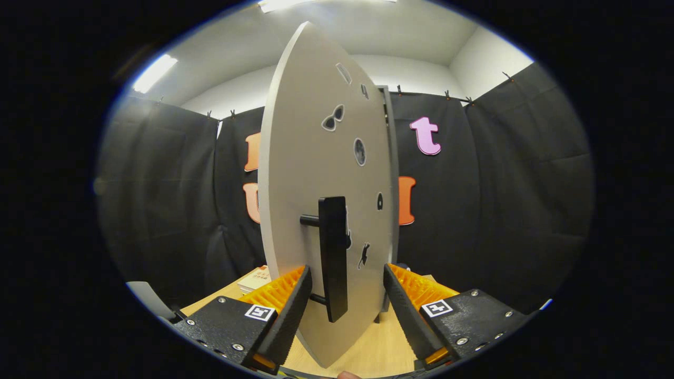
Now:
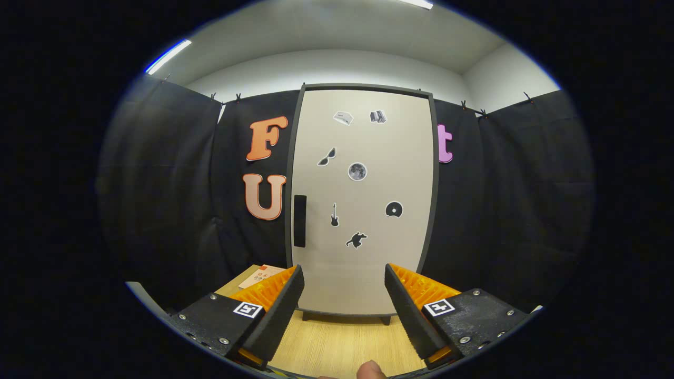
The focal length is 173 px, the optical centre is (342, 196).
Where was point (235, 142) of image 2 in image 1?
[234, 155]
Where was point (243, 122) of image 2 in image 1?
[239, 136]
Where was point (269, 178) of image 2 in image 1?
hidden
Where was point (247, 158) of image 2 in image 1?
[245, 169]
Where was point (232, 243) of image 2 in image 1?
[238, 252]
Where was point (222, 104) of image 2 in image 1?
[219, 121]
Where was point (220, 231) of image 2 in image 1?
[226, 240]
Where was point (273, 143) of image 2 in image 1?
hidden
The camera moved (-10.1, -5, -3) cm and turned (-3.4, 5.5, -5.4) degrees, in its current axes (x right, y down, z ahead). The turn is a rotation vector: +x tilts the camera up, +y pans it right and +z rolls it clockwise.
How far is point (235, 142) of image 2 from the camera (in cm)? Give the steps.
Same point in image 1: (234, 155)
Lens distortion: too large to triangulate
Depth ~ 94.7 cm
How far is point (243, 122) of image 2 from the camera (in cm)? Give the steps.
Same point in image 1: (239, 136)
Lens distortion: too large to triangulate
Depth ~ 94.5 cm
